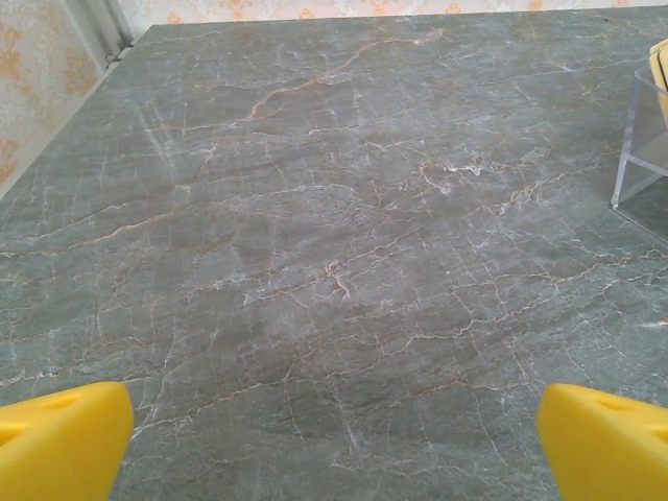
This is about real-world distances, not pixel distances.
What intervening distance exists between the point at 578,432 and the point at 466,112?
0.240 m

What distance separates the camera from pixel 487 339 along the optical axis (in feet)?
0.573

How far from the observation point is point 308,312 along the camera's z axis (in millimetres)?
191

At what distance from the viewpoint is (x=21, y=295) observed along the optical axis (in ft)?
0.698

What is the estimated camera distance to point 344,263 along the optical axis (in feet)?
0.679

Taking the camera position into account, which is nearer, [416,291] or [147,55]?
[416,291]

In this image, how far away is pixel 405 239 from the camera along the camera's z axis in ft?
0.698

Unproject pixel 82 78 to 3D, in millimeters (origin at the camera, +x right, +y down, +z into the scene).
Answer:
(-252, -177, 416)

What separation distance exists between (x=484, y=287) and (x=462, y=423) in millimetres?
64

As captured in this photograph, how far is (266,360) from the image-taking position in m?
0.178

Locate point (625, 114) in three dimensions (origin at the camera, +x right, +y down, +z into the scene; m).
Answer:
(0.190, -0.088, 0.261)

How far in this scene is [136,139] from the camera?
0.958 feet

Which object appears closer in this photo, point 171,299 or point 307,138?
point 171,299

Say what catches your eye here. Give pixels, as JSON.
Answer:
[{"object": "clear plastic case", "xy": [639, 146]}]

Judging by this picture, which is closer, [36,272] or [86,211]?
[36,272]

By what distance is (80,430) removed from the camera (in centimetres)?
7.7

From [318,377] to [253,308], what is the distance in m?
0.047
